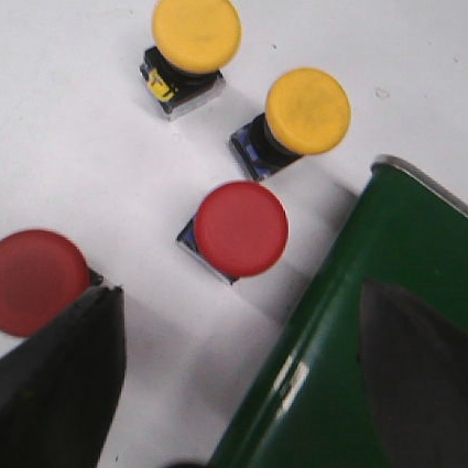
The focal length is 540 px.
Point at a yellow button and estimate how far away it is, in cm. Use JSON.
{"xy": [195, 20], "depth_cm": 22.8}
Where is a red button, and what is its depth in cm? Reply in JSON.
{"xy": [34, 273], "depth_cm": 19.5}
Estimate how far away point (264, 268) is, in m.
0.213
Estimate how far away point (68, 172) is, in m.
0.276
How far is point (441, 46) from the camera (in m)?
0.335
